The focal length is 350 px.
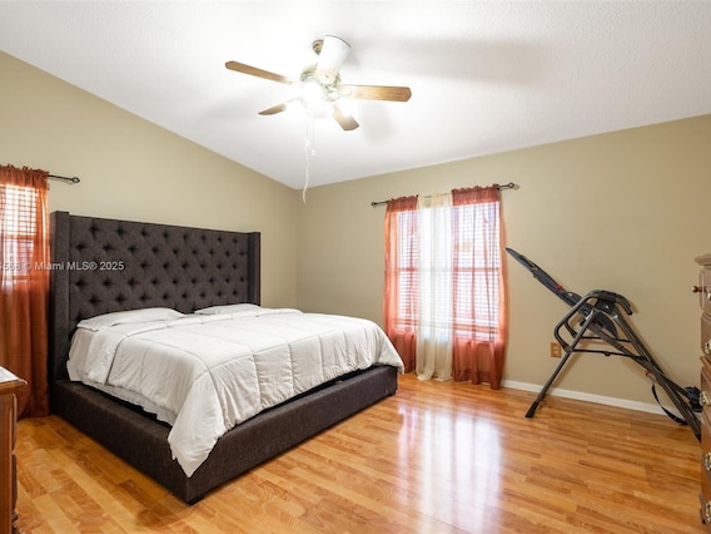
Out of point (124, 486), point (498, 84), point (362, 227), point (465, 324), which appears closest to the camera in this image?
point (124, 486)

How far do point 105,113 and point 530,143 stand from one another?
11.4ft

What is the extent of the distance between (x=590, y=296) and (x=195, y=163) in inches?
141

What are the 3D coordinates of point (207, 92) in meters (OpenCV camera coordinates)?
(-1.10, -1.30, 2.59)

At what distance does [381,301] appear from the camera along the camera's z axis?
378 cm

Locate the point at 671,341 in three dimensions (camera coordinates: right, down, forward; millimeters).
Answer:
(2231, 524, 2379)

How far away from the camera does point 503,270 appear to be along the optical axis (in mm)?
2992

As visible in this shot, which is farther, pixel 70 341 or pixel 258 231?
pixel 258 231

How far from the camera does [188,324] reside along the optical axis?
8.25 feet

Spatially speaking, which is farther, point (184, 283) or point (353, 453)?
point (184, 283)

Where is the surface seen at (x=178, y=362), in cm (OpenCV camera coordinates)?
(-87, 47, 173)

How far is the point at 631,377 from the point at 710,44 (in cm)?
213

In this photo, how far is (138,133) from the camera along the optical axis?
304cm

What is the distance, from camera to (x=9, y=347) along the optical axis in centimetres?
233

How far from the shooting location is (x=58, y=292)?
2469 mm

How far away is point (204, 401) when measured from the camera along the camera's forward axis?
5.19 feet

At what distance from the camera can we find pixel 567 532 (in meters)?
1.36

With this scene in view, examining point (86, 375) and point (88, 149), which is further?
point (88, 149)

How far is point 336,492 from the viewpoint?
164cm

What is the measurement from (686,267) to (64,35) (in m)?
4.33

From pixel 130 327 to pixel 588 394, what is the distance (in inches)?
133

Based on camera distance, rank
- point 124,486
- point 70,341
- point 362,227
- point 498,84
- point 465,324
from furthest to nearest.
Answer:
1. point 362,227
2. point 465,324
3. point 70,341
4. point 498,84
5. point 124,486

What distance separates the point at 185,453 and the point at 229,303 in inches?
88.8
